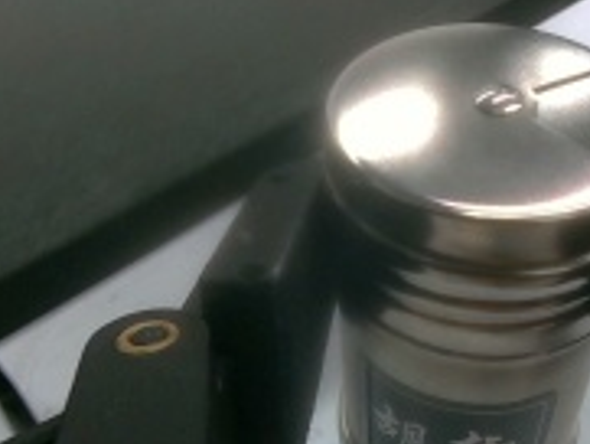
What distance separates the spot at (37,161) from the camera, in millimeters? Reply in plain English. About 178 millimeters.
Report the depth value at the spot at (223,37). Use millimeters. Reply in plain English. 210 millimeters or so.
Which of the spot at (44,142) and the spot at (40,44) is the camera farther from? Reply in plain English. The spot at (40,44) is further away.
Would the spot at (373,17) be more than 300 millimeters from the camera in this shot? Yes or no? no
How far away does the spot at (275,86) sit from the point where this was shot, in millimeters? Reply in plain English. 186 millimeters or so.
